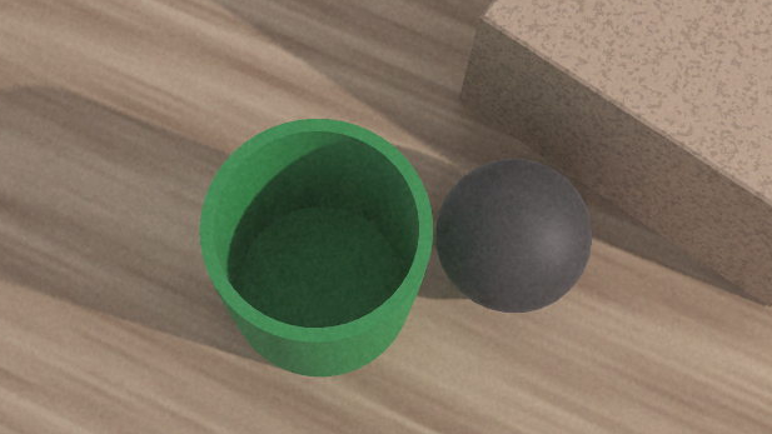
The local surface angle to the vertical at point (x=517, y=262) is 53°.
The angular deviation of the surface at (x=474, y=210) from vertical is 53°.
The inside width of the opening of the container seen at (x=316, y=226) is 0.046 metres.
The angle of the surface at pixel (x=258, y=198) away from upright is 2°.
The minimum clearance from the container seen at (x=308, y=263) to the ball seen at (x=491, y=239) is 0.005 metres.
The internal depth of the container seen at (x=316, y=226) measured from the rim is 0.053 metres.
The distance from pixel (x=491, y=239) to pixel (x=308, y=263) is 0.057 metres.
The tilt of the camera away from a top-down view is 18°.
